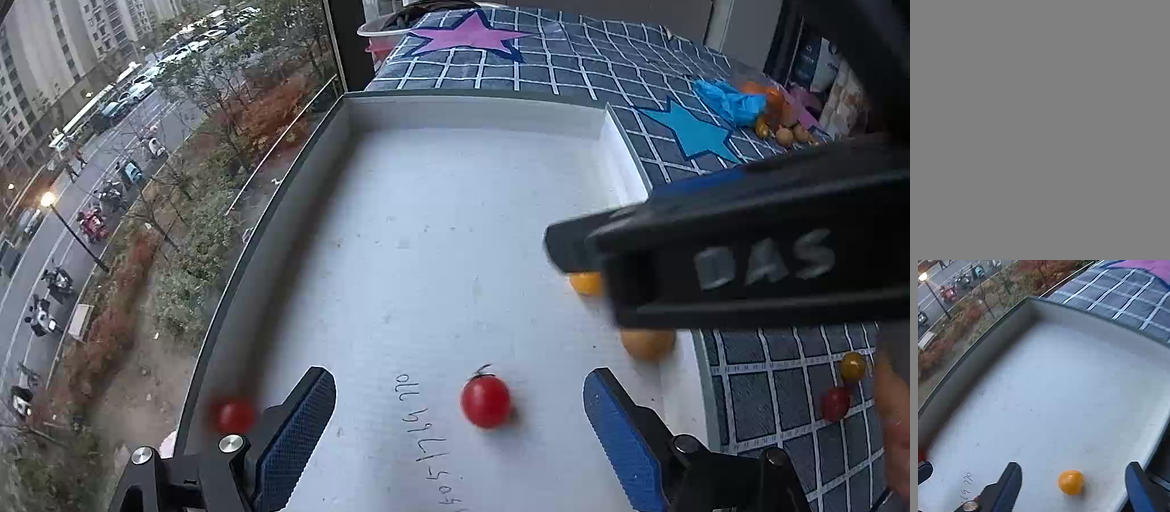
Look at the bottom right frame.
- Is the breadth of the orange tomato at (1071,481) smaller than 5 cm?
A: No
B: Yes
- B: Yes
